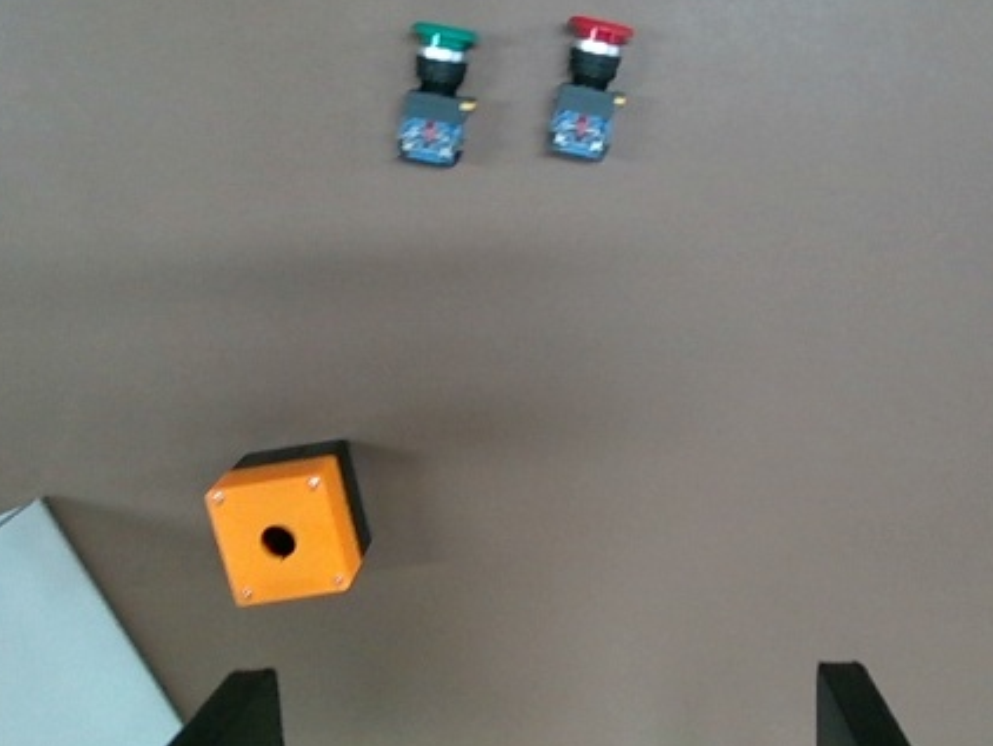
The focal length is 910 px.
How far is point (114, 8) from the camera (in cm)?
53.1
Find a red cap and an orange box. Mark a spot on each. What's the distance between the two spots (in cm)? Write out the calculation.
Red cap: at (596, 29), depth: about 51.7 cm
Orange box: at (288, 511), depth: about 54.8 cm
Gap across the image: about 33.6 cm
Depth gap = 54.8 - 51.7 = 3.1 cm
Distance = sqrt(gap across the image^2 + depth gap^2) = sqrt(33.6^2 + 3.1^2) = 33.7 cm
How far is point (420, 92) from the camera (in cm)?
52.7
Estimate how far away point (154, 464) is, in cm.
60.4
